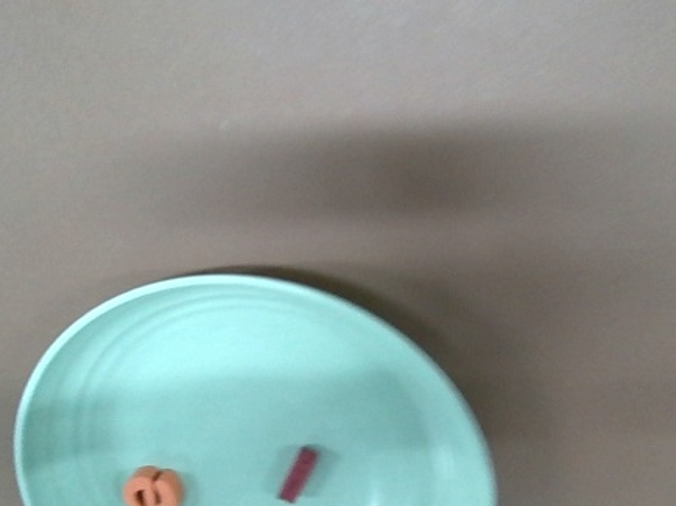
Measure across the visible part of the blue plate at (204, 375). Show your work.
True size ≈ 18.6 cm
Edges: (16, 457), (475, 423)
Apparent size = √((475 − 16)² + (457 − 423)²) = 460 px
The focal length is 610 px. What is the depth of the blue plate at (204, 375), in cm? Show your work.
Depth = focal length × true size / apparent size = 610 × 18.6 / 460 = 24.7 cm
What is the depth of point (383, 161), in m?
0.22
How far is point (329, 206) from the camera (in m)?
0.22
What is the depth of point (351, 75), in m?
0.21
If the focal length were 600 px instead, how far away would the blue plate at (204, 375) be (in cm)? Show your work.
Depth = focal length × true size / apparent size = 600 × 18.6 / 460 = 24.3 cm
